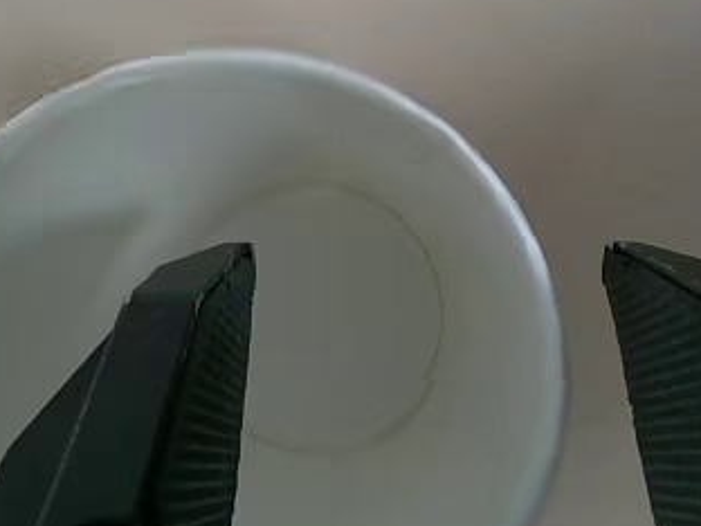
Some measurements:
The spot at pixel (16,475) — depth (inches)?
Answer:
2.5 in
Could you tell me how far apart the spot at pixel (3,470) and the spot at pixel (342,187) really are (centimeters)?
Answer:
10.2 cm
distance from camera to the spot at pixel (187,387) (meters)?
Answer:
0.070 m
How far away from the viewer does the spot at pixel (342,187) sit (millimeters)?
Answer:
159 mm
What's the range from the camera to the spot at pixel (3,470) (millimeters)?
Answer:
64 mm
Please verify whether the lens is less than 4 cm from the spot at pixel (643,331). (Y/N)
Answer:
N
